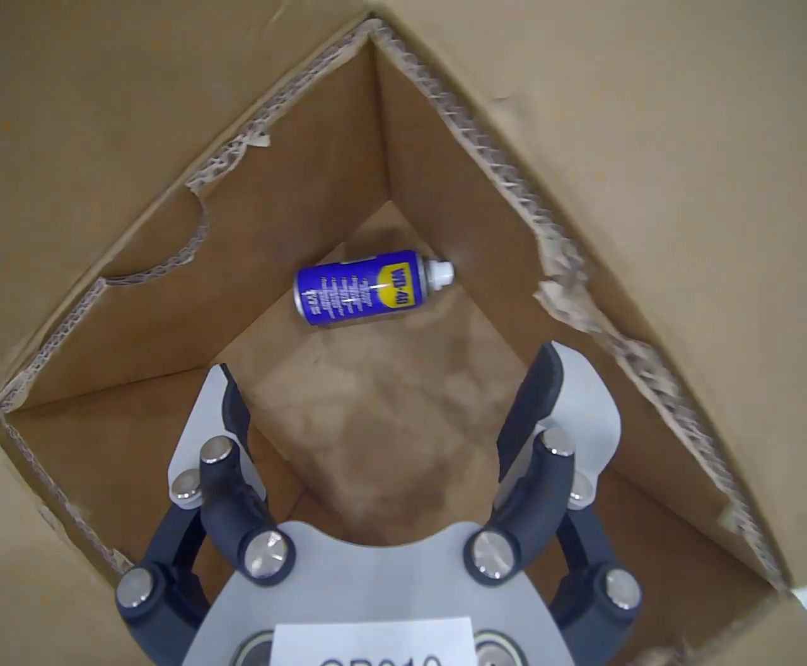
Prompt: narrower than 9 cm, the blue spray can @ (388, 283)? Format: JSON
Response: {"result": true}

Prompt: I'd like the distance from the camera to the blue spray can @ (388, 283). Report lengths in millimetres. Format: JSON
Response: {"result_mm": 214}

